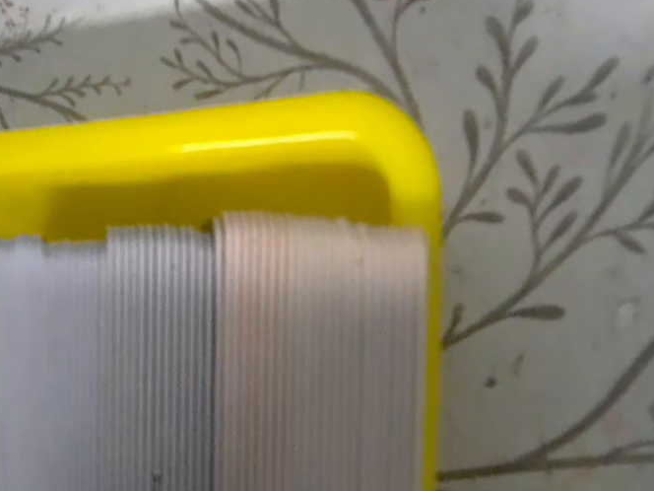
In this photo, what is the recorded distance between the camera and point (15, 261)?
0.08m

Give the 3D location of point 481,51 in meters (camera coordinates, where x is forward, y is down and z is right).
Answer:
(0.114, -0.028, 0.024)

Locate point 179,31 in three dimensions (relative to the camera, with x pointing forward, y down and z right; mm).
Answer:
(129, -36, -28)

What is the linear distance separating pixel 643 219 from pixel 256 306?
6.5 centimetres

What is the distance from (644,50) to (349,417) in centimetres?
7.4

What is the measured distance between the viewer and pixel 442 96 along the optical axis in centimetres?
11.5

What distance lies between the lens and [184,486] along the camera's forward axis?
0.07 meters

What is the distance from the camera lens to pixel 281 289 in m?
0.07

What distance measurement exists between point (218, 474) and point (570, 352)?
62 millimetres

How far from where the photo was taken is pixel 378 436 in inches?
2.60

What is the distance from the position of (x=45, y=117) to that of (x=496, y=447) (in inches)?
4.12

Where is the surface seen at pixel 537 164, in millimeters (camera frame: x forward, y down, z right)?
(110, -11, 32)

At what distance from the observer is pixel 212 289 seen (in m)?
0.07

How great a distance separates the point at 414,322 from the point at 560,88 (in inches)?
2.33

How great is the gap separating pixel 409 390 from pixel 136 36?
9.4 cm

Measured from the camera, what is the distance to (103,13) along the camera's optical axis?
0.438ft

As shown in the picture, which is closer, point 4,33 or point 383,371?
point 383,371

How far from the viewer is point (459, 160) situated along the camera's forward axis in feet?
0.37

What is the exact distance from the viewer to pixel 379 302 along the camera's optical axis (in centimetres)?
6.8
